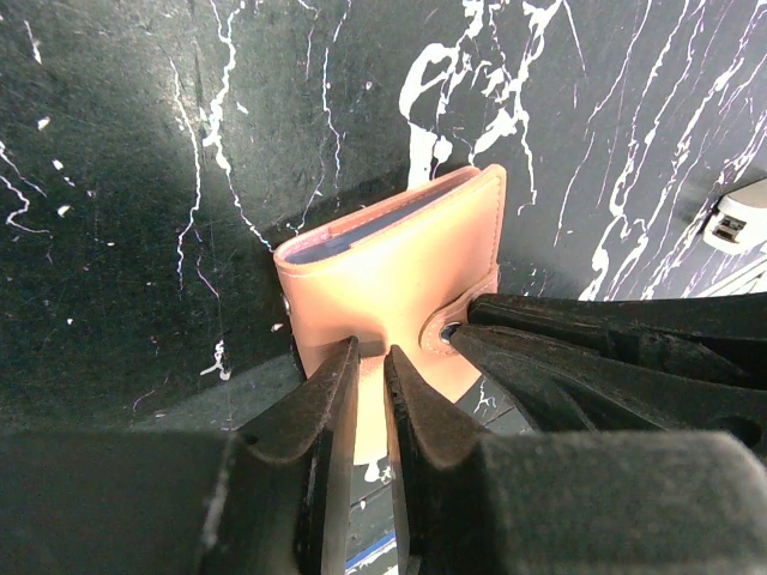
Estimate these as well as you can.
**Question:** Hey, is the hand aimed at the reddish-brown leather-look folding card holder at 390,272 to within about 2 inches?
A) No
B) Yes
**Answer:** B

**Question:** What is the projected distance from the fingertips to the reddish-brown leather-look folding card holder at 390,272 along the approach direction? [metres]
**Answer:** 0.008 metres

